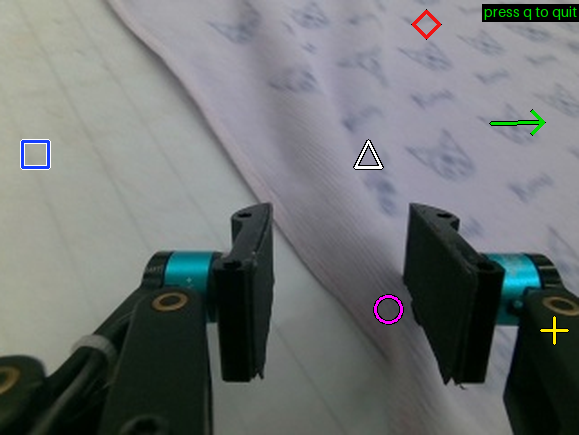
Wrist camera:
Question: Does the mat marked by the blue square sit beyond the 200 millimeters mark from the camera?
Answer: no

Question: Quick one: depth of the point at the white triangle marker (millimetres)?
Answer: 166

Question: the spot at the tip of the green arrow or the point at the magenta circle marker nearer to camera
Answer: point at the magenta circle marker

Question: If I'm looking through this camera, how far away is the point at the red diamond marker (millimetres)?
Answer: 246

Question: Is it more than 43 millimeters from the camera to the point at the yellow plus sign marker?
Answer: yes

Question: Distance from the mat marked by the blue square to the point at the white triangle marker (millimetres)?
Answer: 123

